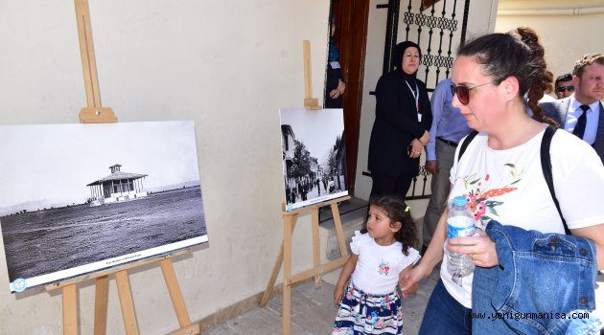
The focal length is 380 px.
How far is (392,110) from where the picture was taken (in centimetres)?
312

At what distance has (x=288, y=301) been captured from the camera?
8.15 ft

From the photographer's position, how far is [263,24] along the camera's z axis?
8.72 feet

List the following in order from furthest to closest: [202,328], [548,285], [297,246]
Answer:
1. [297,246]
2. [202,328]
3. [548,285]

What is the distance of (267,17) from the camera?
2676 mm

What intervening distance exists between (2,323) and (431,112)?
3.31 metres

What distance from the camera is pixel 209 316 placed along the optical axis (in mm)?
2727

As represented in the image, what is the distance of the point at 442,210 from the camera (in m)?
3.57

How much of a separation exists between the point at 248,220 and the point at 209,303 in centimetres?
65

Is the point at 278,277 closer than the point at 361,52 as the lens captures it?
Yes

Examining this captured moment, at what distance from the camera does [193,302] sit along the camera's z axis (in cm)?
262

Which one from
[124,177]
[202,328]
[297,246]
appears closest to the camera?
[124,177]

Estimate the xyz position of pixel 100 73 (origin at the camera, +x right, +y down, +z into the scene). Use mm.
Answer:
(-1046, -489, 1983)

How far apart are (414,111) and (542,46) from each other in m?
1.83

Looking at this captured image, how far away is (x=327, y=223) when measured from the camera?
3.71 m

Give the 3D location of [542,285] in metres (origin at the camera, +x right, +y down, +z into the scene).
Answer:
(0.65, 0.32, 1.04)

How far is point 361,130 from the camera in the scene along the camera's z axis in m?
4.50

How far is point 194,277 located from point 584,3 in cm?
901

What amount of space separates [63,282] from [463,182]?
163 centimetres

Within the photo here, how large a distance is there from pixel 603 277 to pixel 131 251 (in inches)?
183

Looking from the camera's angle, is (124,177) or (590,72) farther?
(590,72)

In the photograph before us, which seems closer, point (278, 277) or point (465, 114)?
point (465, 114)

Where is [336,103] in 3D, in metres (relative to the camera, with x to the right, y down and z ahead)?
(0.34, -0.63, 3.78)
